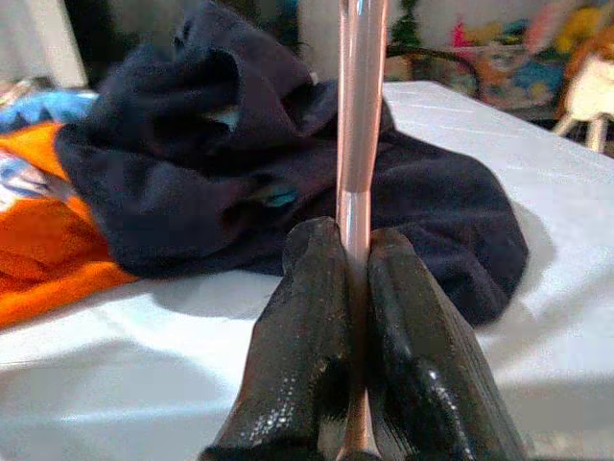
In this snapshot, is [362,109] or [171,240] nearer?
[362,109]

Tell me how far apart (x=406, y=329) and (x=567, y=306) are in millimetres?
164

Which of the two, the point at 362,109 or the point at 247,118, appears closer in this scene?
the point at 362,109

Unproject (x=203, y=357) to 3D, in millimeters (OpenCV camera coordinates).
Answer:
(-42, 54, 160)

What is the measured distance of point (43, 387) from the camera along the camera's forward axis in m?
0.15

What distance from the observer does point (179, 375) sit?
15.3 cm

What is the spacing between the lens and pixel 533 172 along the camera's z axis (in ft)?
1.07

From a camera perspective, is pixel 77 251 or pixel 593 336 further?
pixel 77 251

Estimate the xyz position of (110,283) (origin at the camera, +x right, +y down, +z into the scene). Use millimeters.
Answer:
(-101, 30, 202)

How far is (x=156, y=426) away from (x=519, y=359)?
147mm

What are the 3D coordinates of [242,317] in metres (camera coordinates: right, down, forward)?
(-0.029, 0.042, 0.179)

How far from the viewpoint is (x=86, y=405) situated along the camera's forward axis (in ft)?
0.47

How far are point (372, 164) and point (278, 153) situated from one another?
0.392 feet

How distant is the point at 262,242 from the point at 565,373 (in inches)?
5.72

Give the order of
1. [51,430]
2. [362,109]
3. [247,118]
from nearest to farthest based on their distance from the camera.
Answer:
[362,109] → [51,430] → [247,118]

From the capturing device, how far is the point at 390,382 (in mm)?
62

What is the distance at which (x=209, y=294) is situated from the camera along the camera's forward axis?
19.2 centimetres

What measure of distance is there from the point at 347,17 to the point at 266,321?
0.193 feet

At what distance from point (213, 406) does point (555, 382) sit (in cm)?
14.0

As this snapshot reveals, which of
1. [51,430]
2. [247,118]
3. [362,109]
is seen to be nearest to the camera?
[362,109]

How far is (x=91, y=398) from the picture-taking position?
0.15m

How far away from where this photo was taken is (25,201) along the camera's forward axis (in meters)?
0.21

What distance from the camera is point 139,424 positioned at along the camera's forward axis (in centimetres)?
14.3
